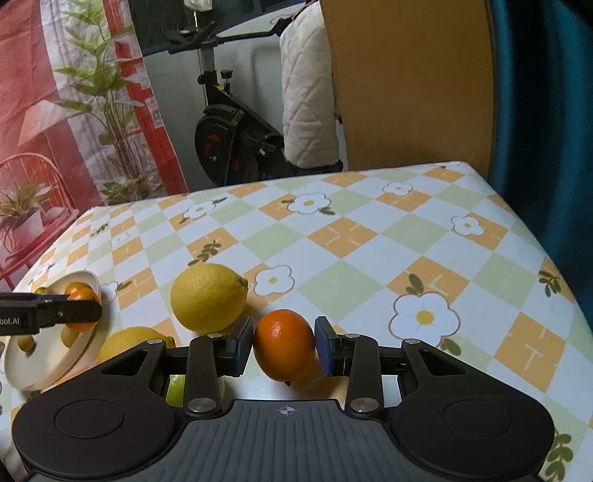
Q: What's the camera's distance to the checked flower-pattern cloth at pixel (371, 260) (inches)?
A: Close to 10.0in.
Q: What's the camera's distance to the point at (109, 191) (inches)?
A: Close to 37.3in.
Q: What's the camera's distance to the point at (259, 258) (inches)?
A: Close to 11.5in.
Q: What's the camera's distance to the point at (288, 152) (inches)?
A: Close to 30.6in.
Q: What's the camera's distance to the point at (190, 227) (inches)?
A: Close to 15.1in.
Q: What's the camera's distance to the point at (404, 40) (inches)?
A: Close to 12.7in.
